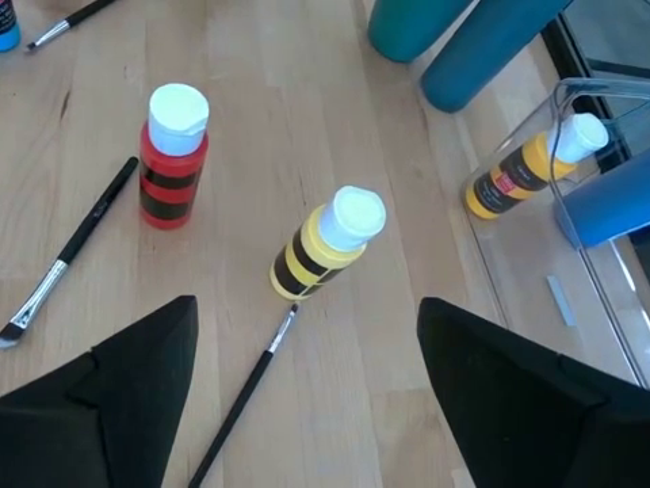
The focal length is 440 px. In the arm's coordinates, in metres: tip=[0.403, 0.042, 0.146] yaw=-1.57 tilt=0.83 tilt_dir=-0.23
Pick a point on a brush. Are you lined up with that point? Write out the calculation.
Brush: at (248, 395)
Spot straight below the gripper: (220, 390)
Error right in the picture: about 0.016 m
Error up in the picture: about -0.002 m
Picture right, in the arm's axes = (cos(yaw), sin(yaw)) = (cos(-1.57), sin(-1.57)) = (0.001, -1.000)
Picture up, in the arm's axes = (-sin(yaw), cos(yaw)) = (1.000, 0.001)
Move = error right * picture right + error up * picture up = 0.016 * (0.001, -1.000) + (-0.002) * (1.000, 0.001) = (-0.002, -0.016) m
Goal = tip + move = (0.403, 0.042) + (-0.002, -0.016) = (0.401, 0.026) m
Length of the move = sqrt((-0.002)^2 + (-0.016)^2) = 0.016 m
Lined up (within 0.02 m)? 0.016 < 0.02, so yes
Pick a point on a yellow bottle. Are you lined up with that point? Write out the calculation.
Yellow bottle: at (321, 244)
Spot straight below the gripper: (220, 390)
Error right in the picture: about 0.037 m
Error up in the picture: about 0.063 m
Picture right, in the arm's axes = (cos(yaw), sin(yaw)) = (cos(-1.57), sin(-1.57)) = (0.001, -1.000)
Picture up, in the arm's axes = (-sin(yaw), cos(yaw)) = (1.000, 0.001)
Move = error right * picture right + error up * picture up = 0.037 * (0.001, -1.000) + 0.063 * (1.000, 0.001) = (0.063, -0.037) m
Goal = tip + move = (0.403, 0.042) + (0.063, -0.037) = (0.466, 0.005) m
Length of the move = sqrt(0.063^2 + (-0.037)^2) = 0.073 m
Lined up (within 0.02 m)? 0.073 >= 0.02, so no
